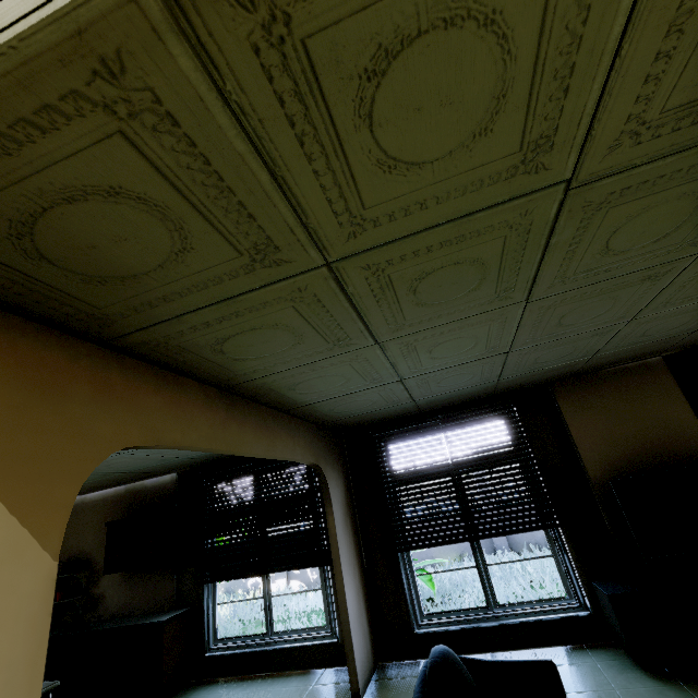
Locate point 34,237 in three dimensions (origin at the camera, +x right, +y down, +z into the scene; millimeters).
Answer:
(-1027, -365, 1140)

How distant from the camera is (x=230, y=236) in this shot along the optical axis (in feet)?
4.23

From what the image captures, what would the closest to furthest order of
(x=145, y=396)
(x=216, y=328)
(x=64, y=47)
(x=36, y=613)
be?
(x=64, y=47) < (x=36, y=613) < (x=216, y=328) < (x=145, y=396)

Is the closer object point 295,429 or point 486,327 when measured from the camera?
point 486,327

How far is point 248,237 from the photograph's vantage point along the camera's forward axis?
4.30ft

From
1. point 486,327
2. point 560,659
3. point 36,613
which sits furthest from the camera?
point 560,659

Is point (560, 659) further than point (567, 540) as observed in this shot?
No

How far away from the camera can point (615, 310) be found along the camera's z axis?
2686 mm

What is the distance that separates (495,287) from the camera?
2010mm

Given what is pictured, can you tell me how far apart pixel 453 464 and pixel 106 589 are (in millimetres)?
5858

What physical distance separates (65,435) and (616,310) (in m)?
3.57

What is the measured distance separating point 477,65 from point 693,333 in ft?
14.4

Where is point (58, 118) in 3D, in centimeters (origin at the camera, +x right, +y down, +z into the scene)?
(-70, -56, 84)

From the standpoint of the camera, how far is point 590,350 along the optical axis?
361 centimetres

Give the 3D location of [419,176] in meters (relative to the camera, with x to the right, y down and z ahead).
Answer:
(0.24, -0.59, 1.19)

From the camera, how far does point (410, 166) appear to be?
3.78ft

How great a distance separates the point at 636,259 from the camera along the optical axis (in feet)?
6.57

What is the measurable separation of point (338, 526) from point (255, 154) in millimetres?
4218

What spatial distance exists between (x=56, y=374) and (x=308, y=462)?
9.36 feet

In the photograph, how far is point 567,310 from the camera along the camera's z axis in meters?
2.51

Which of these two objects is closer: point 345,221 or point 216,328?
point 345,221

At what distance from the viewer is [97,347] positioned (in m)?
1.79

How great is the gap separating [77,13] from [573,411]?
17.2ft
